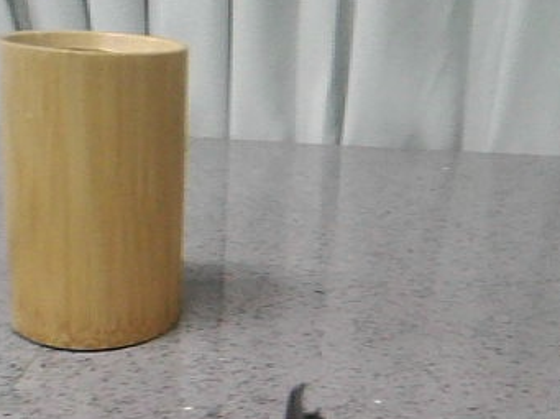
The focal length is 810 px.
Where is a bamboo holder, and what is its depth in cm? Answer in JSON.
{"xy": [92, 99], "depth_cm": 32.1}
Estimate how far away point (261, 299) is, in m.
0.42
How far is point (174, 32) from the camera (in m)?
0.74
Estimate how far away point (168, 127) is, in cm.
34.5
